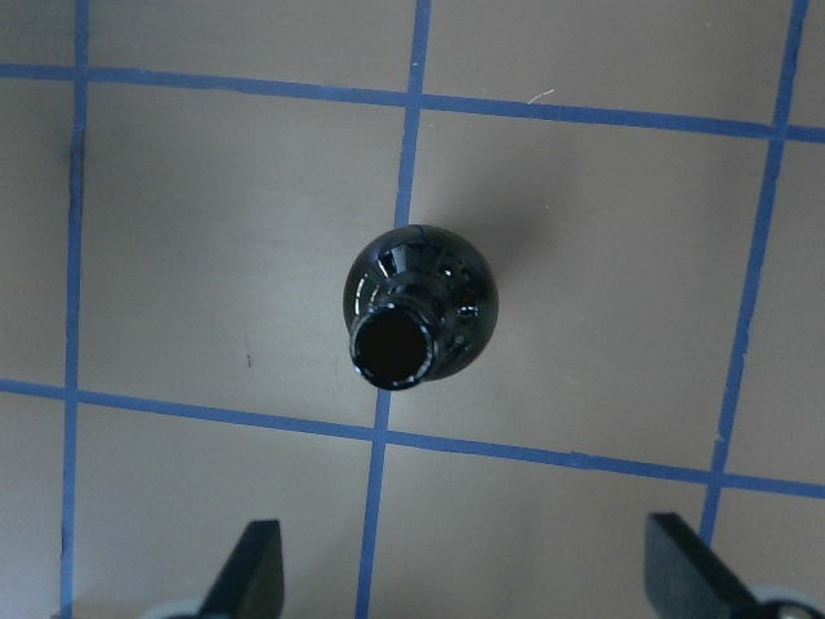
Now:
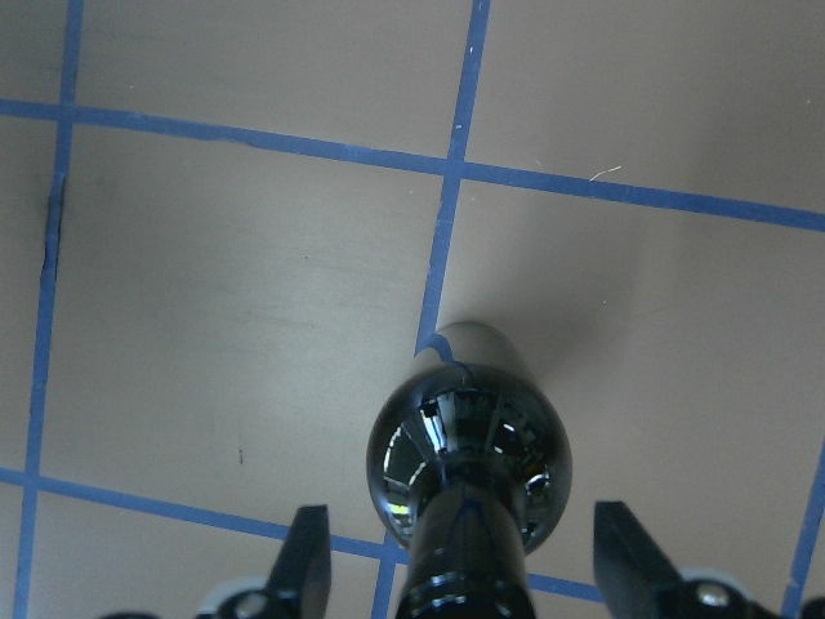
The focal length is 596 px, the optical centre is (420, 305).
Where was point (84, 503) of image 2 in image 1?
[117, 410]
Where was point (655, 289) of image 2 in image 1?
[589, 193]
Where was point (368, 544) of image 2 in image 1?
[361, 429]
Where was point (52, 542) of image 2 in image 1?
[91, 446]
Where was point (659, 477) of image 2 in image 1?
[601, 354]
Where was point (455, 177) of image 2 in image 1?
[415, 107]
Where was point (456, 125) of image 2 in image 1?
[413, 63]
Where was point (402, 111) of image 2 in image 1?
[367, 54]
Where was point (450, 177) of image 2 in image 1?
[411, 108]
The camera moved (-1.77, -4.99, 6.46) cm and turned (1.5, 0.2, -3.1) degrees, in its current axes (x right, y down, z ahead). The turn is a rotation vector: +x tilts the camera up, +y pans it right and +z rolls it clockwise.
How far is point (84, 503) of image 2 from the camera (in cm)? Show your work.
In image 1: (117, 410)
Lens distortion: small
With the camera's turn undone = (117, 410) rotated by (-1.5, -0.2, 3.1) degrees = (107, 410)
Parallax in y = 410 - 503 = -93 px
Pixels from centre = 410 - 305 = 105 px
Depth = (focal length * move down - pixels from centre * move ahead) / parallax = (596 * (-4.99) - 105 * 6.46) / (-93) = (-2974.04 - 678.3) / (-93) = -3652.34 / (-93) = 39.3 cm
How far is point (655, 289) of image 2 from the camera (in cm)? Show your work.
In image 1: (589, 193)
Lens distortion: small
With the camera's turn undone = (589, 193) rotated by (-1.5, -0.2, 3.1) degrees = (591, 218)
Parallax in y = 218 - 289 = -71 px
Pixels from centre = 218 - 305 = -87 px
Depth = (focal length * move down - pixels from centre * move ahead) / parallax = (596 * (-4.99) - (-87) * 6.46) / (-71) = (-2974.04 - (-562.02)) / (-71) = -2412.02 / (-71) = 34.0 cm
